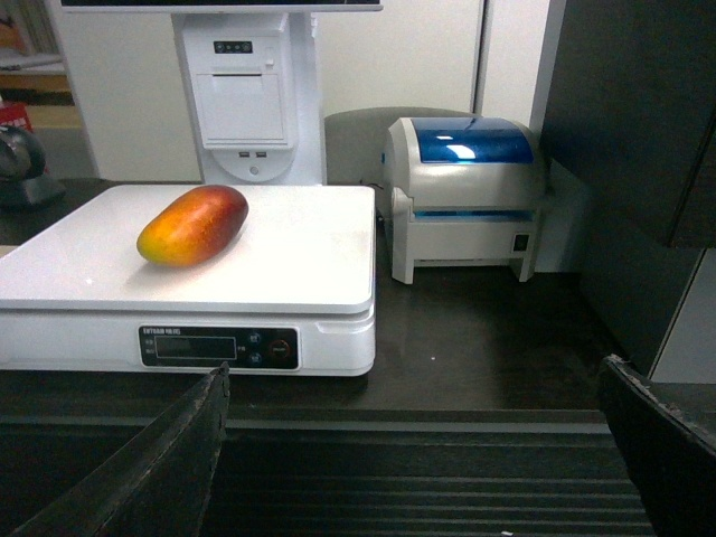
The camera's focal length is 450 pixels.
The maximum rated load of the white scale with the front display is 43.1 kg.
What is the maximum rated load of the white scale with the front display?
The maximum rated load of the white scale is 43.1 kg.
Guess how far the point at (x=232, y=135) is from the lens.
60.9 cm from the camera.
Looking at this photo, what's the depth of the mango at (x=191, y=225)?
The camera is 38.5 cm from the mango at (x=191, y=225).
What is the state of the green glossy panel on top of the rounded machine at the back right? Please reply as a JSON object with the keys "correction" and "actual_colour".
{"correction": "The glossy panel on top of the rounded machine is not green.", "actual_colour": "blue"}
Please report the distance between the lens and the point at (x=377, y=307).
51.5 cm or so.
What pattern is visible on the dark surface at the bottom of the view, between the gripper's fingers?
Parallel horizontal ridges
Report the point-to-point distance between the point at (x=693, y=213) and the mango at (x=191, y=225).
I'd say 36.2 cm.
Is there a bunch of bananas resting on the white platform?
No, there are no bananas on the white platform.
